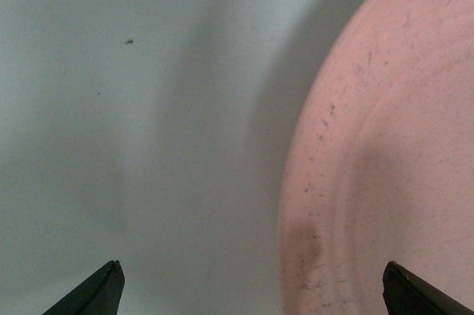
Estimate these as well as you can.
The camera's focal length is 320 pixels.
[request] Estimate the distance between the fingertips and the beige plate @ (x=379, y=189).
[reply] 0.060 m.
